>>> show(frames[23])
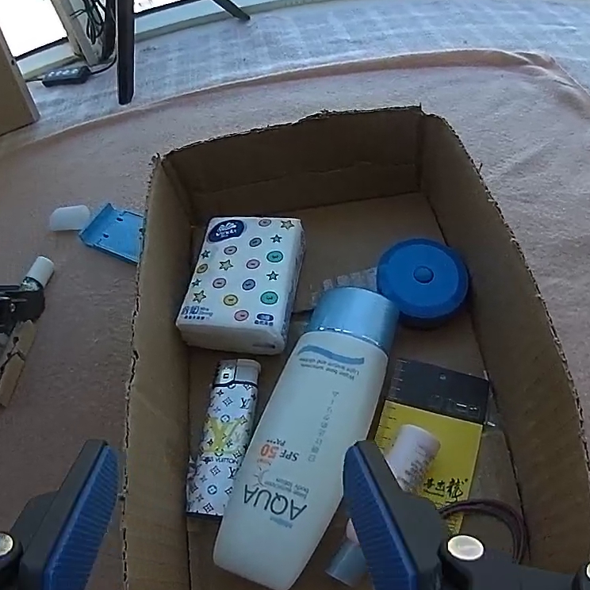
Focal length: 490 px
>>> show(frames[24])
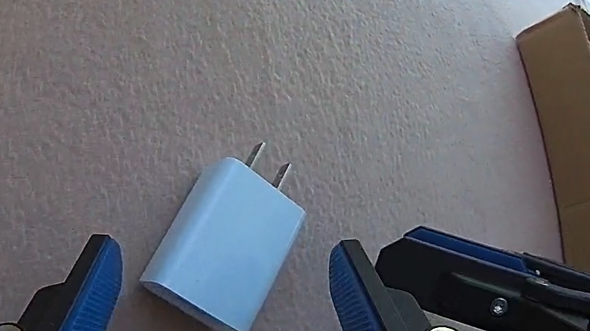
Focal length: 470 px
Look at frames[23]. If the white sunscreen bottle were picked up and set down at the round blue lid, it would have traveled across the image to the right.
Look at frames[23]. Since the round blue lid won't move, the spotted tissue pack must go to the right in the image to meet it.
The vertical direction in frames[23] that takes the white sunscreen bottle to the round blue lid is up.
